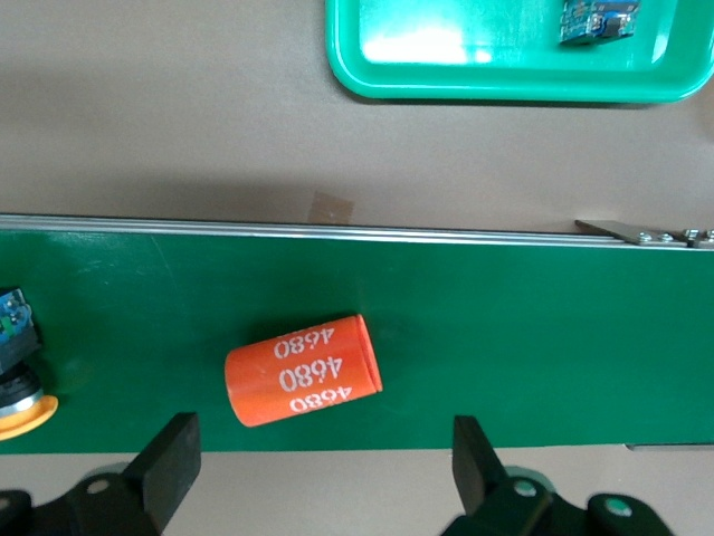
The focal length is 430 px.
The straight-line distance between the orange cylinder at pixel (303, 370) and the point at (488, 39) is 241mm.
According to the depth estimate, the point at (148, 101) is 280mm from the camera.
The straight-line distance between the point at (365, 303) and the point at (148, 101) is 192mm.
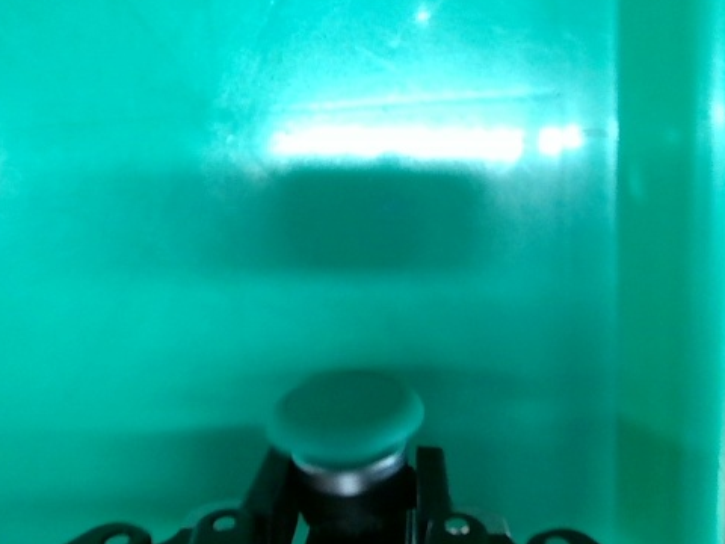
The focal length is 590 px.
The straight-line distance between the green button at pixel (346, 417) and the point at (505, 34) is 105mm.
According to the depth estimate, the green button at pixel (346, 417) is 142mm from the camera.
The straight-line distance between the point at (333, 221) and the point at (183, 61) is 57mm.
